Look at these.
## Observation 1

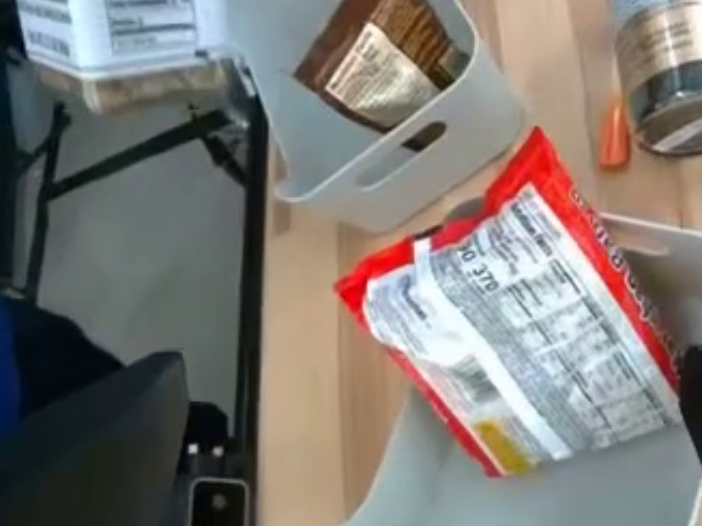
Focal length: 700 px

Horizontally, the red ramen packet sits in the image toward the right.
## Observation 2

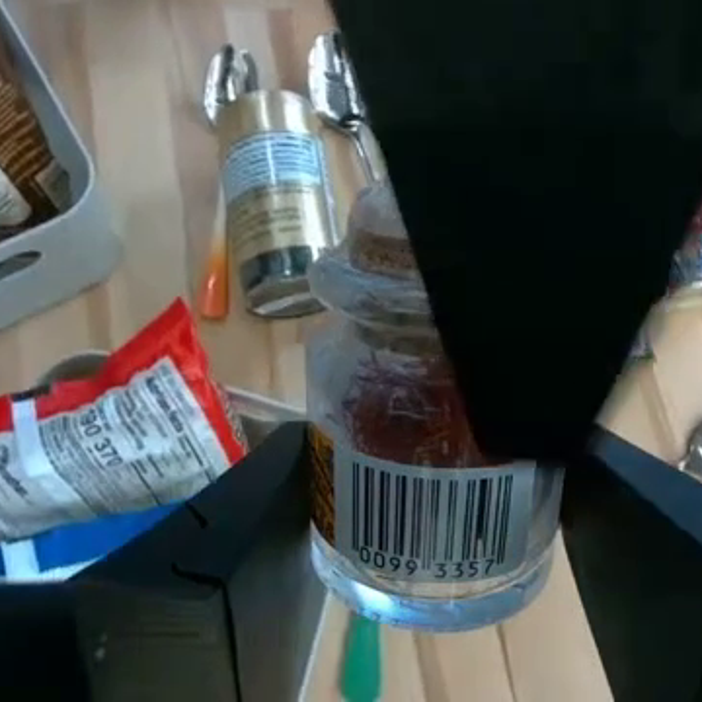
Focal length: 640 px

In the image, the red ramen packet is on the left.
